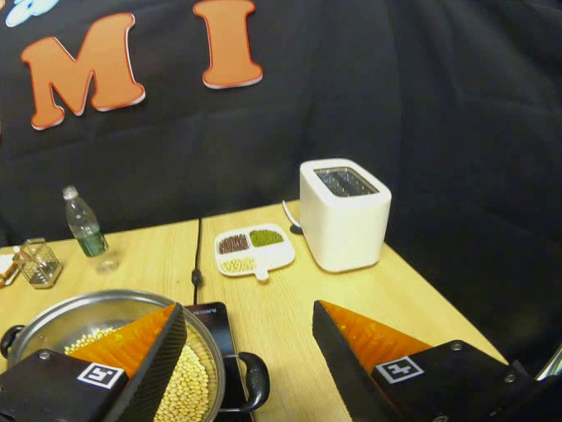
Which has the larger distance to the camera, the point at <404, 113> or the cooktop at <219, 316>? point at <404, 113>
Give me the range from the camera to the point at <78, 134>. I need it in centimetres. 51.9
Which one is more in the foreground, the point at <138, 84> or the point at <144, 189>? point at <138, 84>
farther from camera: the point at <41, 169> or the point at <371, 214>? point at <41, 169>
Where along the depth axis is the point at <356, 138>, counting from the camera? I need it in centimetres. 76.9
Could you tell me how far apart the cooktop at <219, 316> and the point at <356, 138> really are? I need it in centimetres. 67.9
